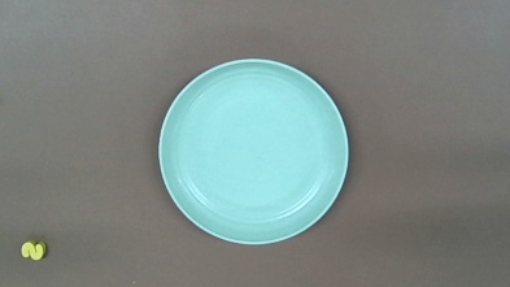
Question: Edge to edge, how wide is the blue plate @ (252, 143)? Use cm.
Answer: Roughly 19.8 centimeters

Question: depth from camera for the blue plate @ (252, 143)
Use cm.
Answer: Roughly 54.4 centimeters

